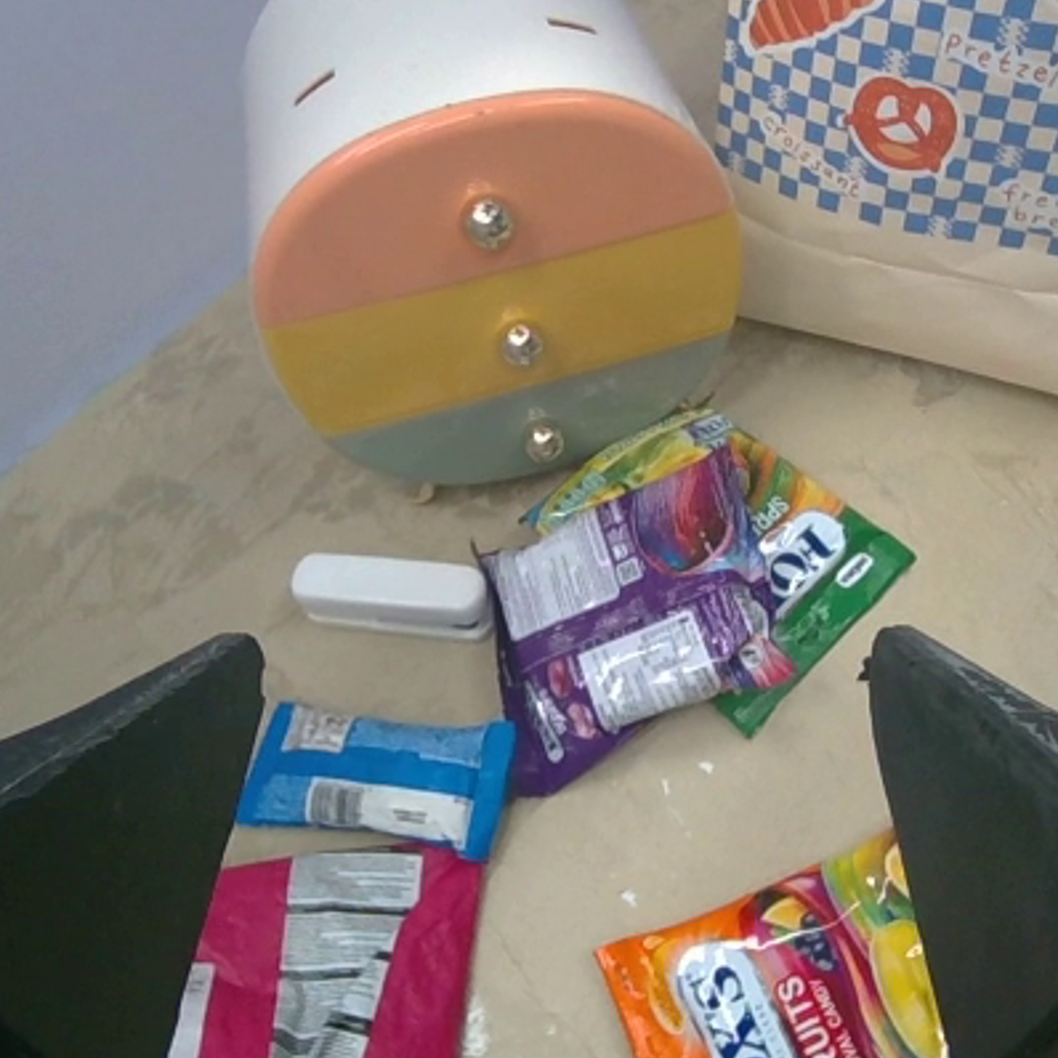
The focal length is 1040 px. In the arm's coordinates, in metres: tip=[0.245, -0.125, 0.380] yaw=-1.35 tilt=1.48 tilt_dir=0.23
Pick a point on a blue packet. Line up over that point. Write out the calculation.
Blue packet: pixel (421, 782)
Going straight down, the gripper lands at: (692, 1043)
Error right in the picture ≈ -0.121 m
Error up in the picture ≈ 0.109 m
Picture right, in the arm's axes = (cos(yaw), sin(yaw)) = (cos(-1.35), sin(-1.35)) = (0.219, -0.976)
Picture up, in the arm's axes = (-sin(yaw), cos(yaw)) = (0.976, 0.219)
Move = error right * picture right + error up * picture up = -0.121 * (0.219, -0.976) + 0.109 * (0.976, 0.219) = (0.080, 0.142) m
Goal = tip + move = (0.245, -0.125) + (0.080, 0.142) = (0.325, 0.017) m
Distance to move = sqrt(0.080^2 + 0.142^2) = 0.163 m
Lined up to begin with (within 0.02 m)? 0.163 >= 0.02, so no
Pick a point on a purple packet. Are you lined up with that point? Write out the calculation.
Purple packet: pixel (626, 615)
Going straight down, the gripper lands at: (692, 1043)
Error right in the picture ≈ -0.022 m
Error up in the picture ≈ 0.182 m
Picture right, in the arm's axes = (cos(yaw), sin(yaw)) = (cos(-1.35), sin(-1.35)) = (0.219, -0.976)
Picture up, in the arm's axes = (-sin(yaw), cos(yaw)) = (0.976, 0.219)
Move = error right * picture right + error up * picture up = -0.022 * (0.219, -0.976) + 0.182 * (0.976, 0.219) = (0.173, 0.061) m
Goal = tip + move = (0.245, -0.125) + (0.173, 0.061) = (0.418, -0.064) m
Distance to move = sqrt(0.173^2 + 0.061^2) = 0.183 m
Lined up (within 0.02 m)? 0.183 >= 0.02, so no
